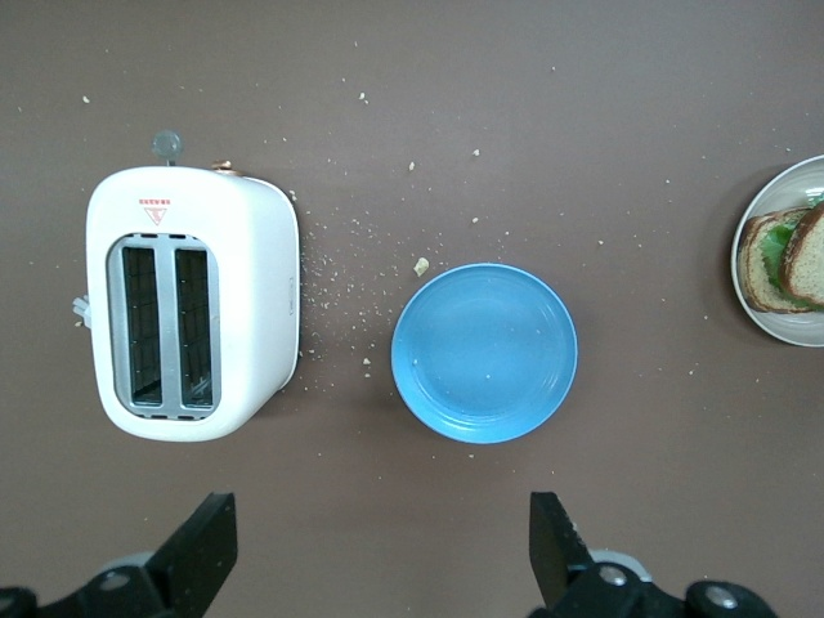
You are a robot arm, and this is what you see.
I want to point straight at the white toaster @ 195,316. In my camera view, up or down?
up
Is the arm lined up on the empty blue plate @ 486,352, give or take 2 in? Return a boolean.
false
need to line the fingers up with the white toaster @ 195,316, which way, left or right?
left
